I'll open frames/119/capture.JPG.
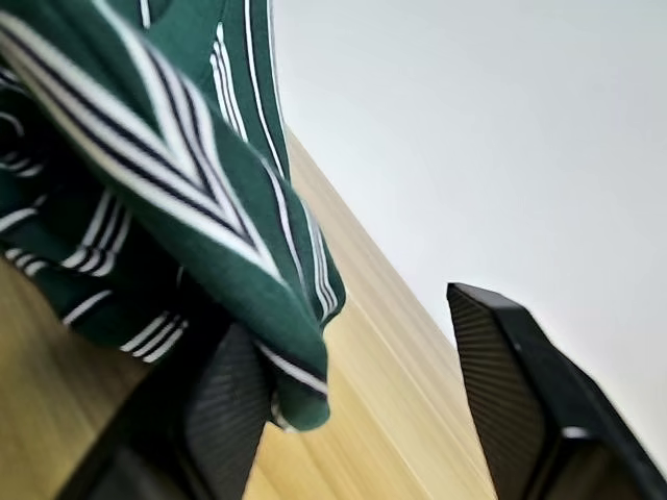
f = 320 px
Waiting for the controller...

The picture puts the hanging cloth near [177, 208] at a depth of 6.3 cm.
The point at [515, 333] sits 6.5 cm from the camera.
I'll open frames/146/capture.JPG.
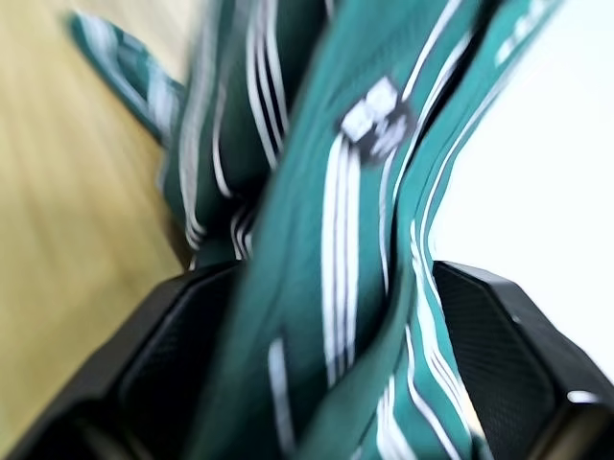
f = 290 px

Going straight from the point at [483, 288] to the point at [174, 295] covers 7.2 cm.
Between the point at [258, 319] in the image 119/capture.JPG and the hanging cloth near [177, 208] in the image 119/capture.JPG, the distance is 2.8 cm.
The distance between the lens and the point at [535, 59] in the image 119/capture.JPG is 49.7 cm.
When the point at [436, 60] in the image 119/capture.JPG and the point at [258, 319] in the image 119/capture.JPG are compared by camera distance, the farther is the point at [436, 60] in the image 119/capture.JPG.
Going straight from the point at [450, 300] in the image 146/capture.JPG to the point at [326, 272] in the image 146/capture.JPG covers 3.8 cm.
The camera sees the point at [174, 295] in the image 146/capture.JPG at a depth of 6.6 cm.
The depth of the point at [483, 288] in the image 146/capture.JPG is 7.0 cm.
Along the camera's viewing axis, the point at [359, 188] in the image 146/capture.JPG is 8.1 cm out.
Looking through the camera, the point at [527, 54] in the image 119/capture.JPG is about 49.7 cm away.
